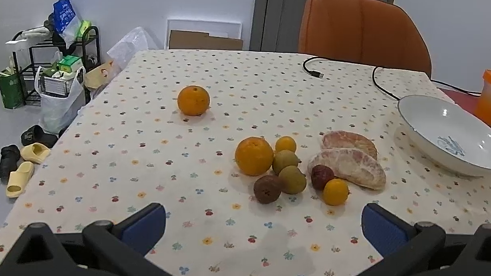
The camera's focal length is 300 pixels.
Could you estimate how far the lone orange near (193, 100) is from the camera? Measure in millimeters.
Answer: roughly 369 mm
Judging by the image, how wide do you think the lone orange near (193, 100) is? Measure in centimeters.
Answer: roughly 4.3 cm
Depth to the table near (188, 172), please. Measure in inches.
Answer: roughly 11.5 in
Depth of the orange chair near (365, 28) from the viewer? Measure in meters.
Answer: roughly 0.807 m
